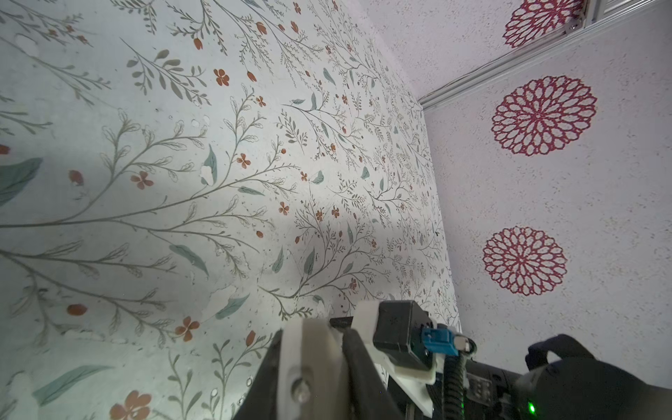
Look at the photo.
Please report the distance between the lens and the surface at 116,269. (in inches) 5.8 in
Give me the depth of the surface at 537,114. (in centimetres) 64.9 cm
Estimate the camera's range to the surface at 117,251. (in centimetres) 14.9 cm
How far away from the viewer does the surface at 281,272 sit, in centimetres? 23.9 cm
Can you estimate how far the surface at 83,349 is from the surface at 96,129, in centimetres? 12.4 cm
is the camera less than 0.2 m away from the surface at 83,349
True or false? True
